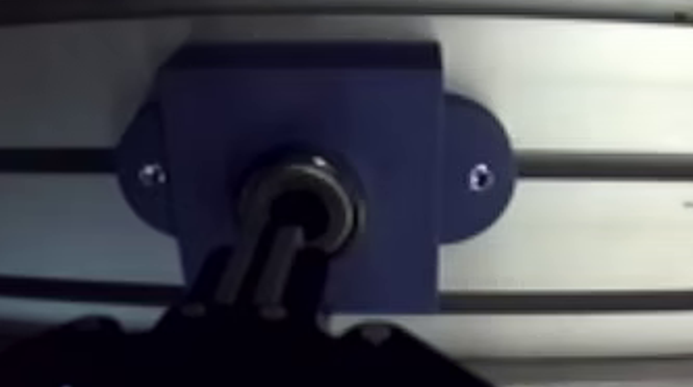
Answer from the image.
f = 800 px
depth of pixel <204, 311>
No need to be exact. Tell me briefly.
Looks like 14 cm.

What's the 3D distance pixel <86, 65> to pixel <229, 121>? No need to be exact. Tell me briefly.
Best guess: 6 cm.

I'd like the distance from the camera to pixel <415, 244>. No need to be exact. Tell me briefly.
Depth: 22 cm.

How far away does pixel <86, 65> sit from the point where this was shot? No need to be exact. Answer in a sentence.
The camera is 23 cm from pixel <86, 65>.

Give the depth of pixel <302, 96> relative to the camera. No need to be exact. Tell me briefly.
21 cm.

